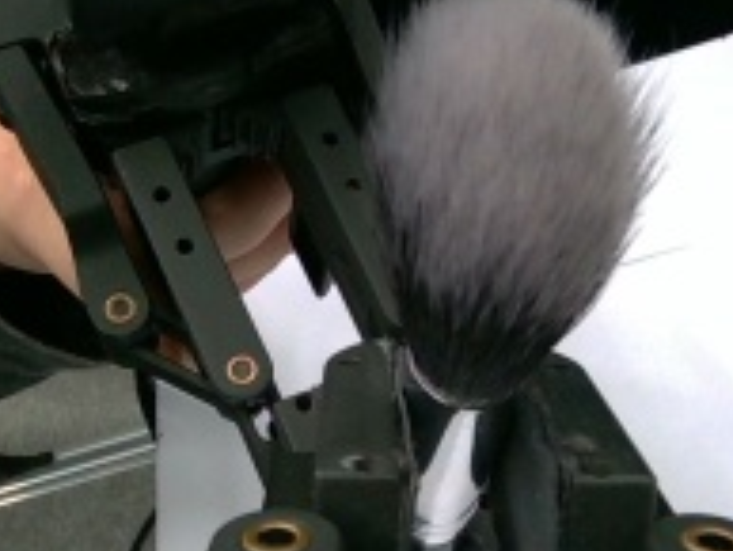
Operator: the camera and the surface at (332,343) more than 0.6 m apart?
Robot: No
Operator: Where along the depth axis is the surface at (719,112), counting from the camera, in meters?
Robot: 0.468
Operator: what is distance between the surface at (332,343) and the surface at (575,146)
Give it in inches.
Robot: 13.0
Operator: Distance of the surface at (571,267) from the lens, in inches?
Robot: 2.7
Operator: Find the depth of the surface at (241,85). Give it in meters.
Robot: 0.162
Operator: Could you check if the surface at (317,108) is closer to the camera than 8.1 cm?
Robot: No
